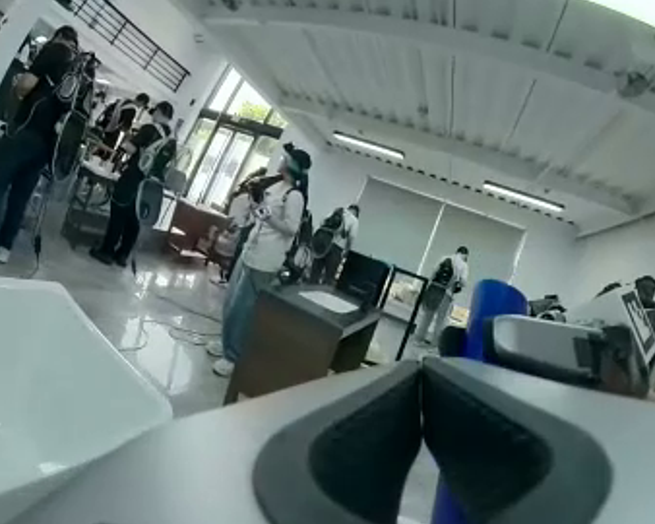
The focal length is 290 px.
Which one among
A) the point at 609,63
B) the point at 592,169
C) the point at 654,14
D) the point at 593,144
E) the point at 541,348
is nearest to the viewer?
the point at 541,348

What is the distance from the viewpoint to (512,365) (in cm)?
13.9

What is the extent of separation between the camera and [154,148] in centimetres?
260.2

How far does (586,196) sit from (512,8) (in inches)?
111.14

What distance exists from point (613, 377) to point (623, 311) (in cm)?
5.2

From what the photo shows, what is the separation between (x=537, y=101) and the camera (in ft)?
6.23

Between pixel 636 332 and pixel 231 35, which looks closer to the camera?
pixel 636 332

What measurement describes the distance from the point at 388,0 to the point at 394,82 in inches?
45.98

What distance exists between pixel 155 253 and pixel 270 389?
3.06 meters

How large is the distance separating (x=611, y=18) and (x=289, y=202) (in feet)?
7.81

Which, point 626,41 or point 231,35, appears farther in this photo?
point 231,35

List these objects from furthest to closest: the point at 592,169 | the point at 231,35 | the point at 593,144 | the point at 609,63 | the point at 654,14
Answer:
the point at 231,35
the point at 592,169
the point at 593,144
the point at 609,63
the point at 654,14

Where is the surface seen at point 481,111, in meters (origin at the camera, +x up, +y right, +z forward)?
(1.593, 1.564, 2.527)

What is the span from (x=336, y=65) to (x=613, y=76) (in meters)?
2.86

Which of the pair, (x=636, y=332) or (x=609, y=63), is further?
(x=609, y=63)

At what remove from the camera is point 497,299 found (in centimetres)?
17.5

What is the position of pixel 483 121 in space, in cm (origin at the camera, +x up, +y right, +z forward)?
(156.4, 167.1, 267.9)

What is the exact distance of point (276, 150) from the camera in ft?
16.51

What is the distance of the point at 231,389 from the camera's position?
1.62m

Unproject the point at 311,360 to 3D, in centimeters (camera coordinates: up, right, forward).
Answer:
(-48.0, -9.1, 147.9)

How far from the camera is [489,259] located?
4175 millimetres

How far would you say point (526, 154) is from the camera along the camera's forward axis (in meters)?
2.87

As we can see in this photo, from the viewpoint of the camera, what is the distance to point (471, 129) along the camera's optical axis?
296.7cm
